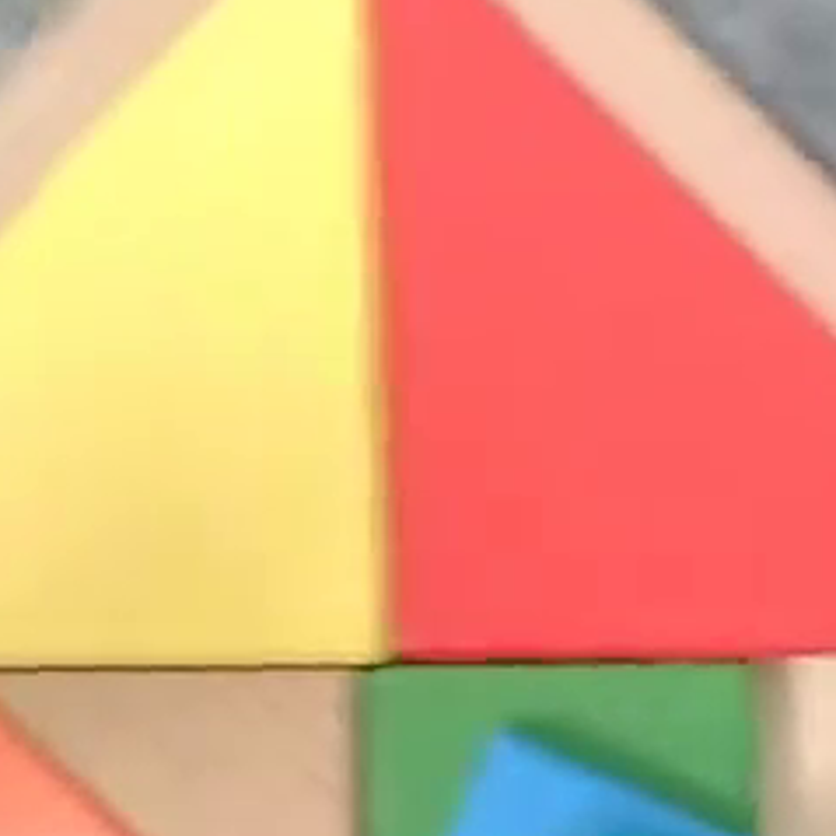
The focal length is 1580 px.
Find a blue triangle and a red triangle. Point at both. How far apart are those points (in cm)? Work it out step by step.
Blue triangle: at (550, 806), depth: about 14.3 cm
Red triangle: at (641, 463), depth: about 14.3 cm
Offset across the image: about 3.2 cm
Depth offset = 14.3 - 14.3 = 0.0 cm
Total distance = sqrt(offset across the image^2 + depth offset^2) = sqrt(3.2^2 + 0.0^2) = 3.2 cm
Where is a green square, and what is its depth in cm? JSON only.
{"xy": [666, 732], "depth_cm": 14.6}
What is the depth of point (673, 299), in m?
0.143
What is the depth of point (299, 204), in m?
0.141
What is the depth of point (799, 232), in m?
0.143
